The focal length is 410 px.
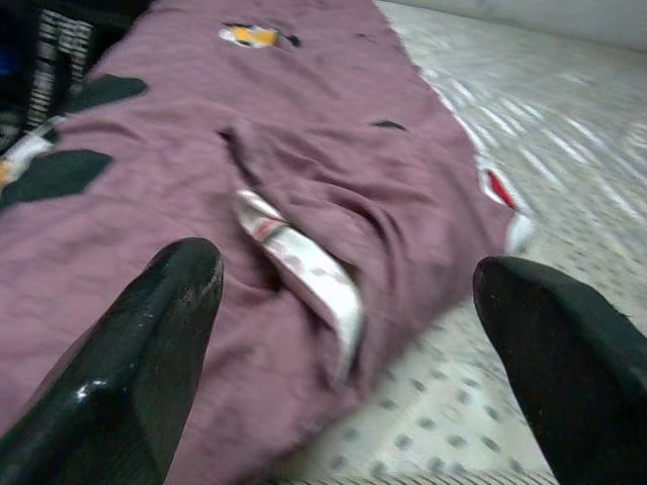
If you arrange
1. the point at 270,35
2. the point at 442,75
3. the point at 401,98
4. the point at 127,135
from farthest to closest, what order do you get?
the point at 442,75 > the point at 270,35 > the point at 401,98 > the point at 127,135

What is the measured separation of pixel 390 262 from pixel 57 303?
14.9 centimetres

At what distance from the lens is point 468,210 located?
0.285 m

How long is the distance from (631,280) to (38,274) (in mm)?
422

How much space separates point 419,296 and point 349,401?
0.210 ft

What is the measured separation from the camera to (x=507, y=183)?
0.446 metres

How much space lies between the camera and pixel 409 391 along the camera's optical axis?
22.3 cm

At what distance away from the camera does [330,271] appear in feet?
0.574

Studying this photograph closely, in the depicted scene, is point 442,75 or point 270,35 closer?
point 270,35

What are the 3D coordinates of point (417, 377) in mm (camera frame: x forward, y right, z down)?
(231, 51, 76)

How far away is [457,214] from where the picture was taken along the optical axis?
250mm

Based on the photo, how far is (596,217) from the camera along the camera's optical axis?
0.423m

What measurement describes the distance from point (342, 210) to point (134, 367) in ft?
0.544

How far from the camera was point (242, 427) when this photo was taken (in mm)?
143

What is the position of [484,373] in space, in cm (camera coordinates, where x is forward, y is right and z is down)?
(24.1, 9.3, 7.8)

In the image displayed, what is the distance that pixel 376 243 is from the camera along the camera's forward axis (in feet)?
0.645

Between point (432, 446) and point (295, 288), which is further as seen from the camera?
point (432, 446)
